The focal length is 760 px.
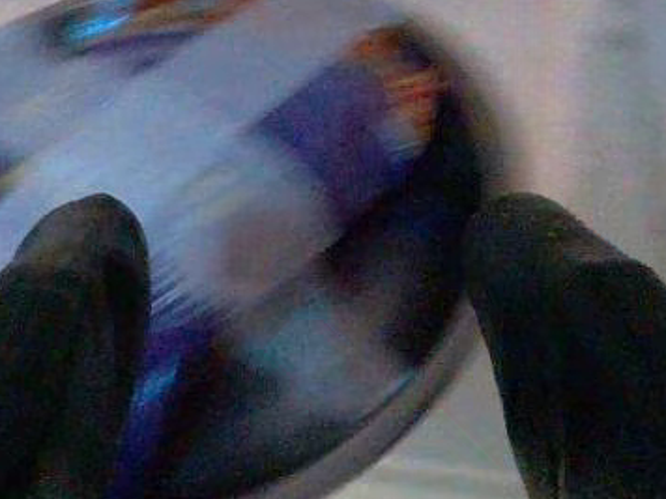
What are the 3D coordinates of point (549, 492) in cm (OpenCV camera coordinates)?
(2.1, 2.4, 7.9)

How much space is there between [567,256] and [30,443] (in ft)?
0.176

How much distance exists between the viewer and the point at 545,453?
80 millimetres

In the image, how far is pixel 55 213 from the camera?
93 millimetres

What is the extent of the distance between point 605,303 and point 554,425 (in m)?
0.013

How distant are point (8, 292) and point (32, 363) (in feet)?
0.033

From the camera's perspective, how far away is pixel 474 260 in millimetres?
100

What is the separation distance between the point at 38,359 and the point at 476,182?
137 mm

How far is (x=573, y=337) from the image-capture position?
0.074 meters

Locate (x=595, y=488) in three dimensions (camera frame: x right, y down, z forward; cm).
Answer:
(2.3, 2.1, 7.0)

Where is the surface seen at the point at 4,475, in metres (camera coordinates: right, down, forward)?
(-0.025, 0.017, 0.058)

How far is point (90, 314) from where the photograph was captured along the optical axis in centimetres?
7.3

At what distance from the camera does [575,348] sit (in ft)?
0.242

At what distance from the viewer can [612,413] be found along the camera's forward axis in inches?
2.68

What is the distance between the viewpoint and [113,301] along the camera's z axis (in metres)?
0.082

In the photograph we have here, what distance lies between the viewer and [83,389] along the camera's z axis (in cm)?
7.0
